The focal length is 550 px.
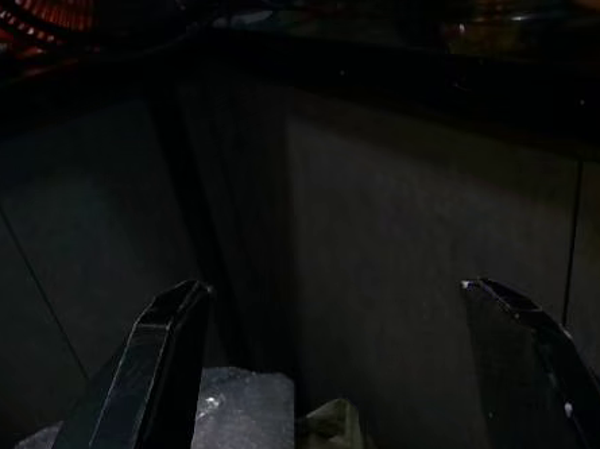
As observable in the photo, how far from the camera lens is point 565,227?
377 mm

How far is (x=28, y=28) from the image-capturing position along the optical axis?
0.534 m

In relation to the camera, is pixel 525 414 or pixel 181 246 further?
pixel 181 246

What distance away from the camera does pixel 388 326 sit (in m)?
0.634

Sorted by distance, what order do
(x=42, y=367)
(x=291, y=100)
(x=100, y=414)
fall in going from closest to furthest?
(x=100, y=414) → (x=291, y=100) → (x=42, y=367)

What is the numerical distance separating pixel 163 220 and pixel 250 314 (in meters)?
0.235

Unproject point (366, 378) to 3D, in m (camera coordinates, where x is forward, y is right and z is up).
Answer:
(0.740, 0.089, -0.206)

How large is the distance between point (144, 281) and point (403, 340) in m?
0.388

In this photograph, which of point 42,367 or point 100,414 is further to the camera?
point 42,367

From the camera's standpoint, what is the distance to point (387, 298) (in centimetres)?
61.2

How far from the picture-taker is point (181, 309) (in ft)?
0.303

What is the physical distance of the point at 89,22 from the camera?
1.771 feet

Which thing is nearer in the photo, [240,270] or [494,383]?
[494,383]

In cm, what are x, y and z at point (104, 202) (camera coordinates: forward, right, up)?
(73.0, -25.9, 2.9)

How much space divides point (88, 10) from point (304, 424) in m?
0.560

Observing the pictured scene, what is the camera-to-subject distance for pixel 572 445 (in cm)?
7.0

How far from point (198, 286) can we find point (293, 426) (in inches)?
24.04

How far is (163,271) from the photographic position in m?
0.809

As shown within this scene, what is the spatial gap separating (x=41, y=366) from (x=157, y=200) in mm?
277

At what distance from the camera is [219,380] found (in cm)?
70.7

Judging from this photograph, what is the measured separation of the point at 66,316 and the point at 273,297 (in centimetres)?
31.7

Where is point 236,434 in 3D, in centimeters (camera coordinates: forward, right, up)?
(61.0, -7.1, -23.4)

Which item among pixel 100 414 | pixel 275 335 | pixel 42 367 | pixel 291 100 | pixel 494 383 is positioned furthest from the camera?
pixel 275 335
